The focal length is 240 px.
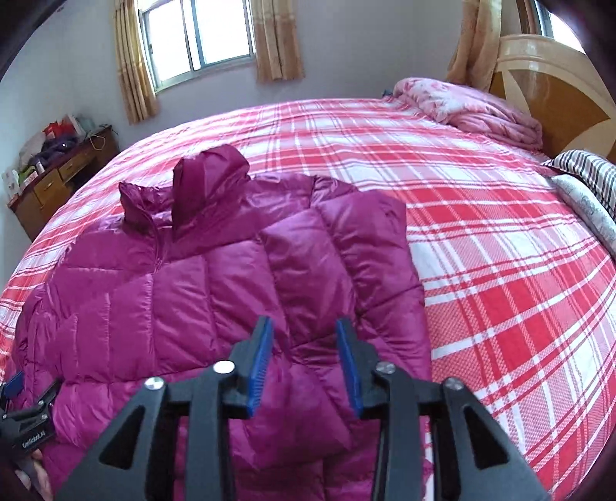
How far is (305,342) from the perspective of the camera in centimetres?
13.3

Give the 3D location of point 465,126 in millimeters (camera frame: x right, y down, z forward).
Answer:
(501, -406, 492)

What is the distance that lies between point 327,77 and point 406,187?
1781 millimetres

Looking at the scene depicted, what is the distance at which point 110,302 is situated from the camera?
15.7cm

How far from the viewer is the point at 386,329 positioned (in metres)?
0.125

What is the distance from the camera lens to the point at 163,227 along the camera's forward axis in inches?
9.51

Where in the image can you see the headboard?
(554, 85)

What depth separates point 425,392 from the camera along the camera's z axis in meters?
0.062

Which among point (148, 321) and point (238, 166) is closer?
point (148, 321)

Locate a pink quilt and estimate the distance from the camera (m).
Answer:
[474, 108], 0.467 m

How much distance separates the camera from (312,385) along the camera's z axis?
0.113m

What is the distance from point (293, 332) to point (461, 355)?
0.120 metres

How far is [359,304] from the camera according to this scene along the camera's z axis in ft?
0.453

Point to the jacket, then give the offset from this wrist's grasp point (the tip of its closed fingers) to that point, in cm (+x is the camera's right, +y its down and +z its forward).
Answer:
[193,278], offset (-8.3, -2.4, 3.9)

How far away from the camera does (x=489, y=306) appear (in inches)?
5.85

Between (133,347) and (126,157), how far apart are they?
1.003 meters

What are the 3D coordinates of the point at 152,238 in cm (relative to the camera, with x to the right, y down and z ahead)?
(-17.0, -2.7, 23.5)

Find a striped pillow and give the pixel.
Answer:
(593,170)

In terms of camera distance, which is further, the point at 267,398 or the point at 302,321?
the point at 302,321

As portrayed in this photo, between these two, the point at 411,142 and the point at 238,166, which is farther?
the point at 411,142

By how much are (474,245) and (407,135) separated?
1.273 ft
